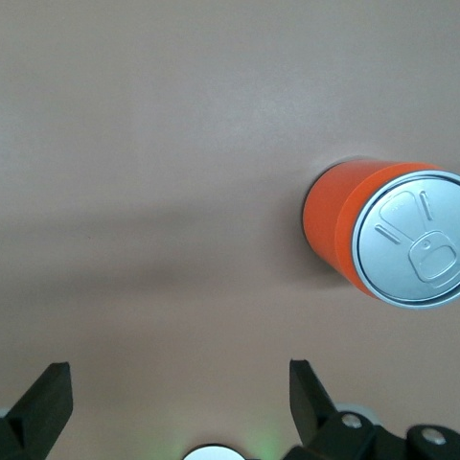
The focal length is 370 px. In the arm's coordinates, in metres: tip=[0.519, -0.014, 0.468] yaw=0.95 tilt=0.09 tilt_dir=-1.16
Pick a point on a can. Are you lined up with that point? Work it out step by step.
Can: pixel (406, 229)
Spot straight below the gripper: (208, 214)
Offset right in the picture ≈ 0.233 m
Offset up in the picture ≈ 0.009 m, ignoring height (the point only appears below the landing spot because of the viewpoint)
Picture right, in the arm's axes = (cos(yaw), sin(yaw)) = (cos(0.95), sin(0.95)) = (0.582, 0.813)
Picture up, in the arm's axes = (-sin(yaw), cos(yaw)) = (-0.813, 0.582)
Move = offset right × picture right + offset up × picture up = 0.233 × (0.582, 0.813) + 0.009 × (-0.813, 0.582) = (0.128, 0.195) m
Target = tip + move = (0.519, -0.014) + (0.128, 0.195) = (0.647, 0.181) m
Distance to move = √(0.128² + 0.195²) = 0.233 m
Lined up (within 0.02 m)? 0.233 ≥ 0.02, so no
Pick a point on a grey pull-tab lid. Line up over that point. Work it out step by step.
Grey pull-tab lid: pixel (424, 239)
Spot straight below the gripper: (208, 214)
Offset right in the picture ≈ 0.253 m
Offset up in the picture ≈ -0.001 m
Picture right, in the arm's axes = (cos(yaw), sin(yaw)) = (cos(0.95), sin(0.95)) = (0.582, 0.813)
Picture up, in the arm's axes = (-sin(yaw), cos(yaw)) = (-0.813, 0.582)
Move = offset right × picture right + offset up × picture up = 0.253 × (0.582, 0.813) + (-0.001) × (-0.813, 0.582) = (0.148, 0.205) m
Target = tip + move = (0.519, -0.014) + (0.148, 0.205) = (0.667, 0.191) m
Distance to move = √(0.148² + 0.205²) = 0.253 m
Lined up before moving (within 0.02 m)? 0.253 ≥ 0.02, so no
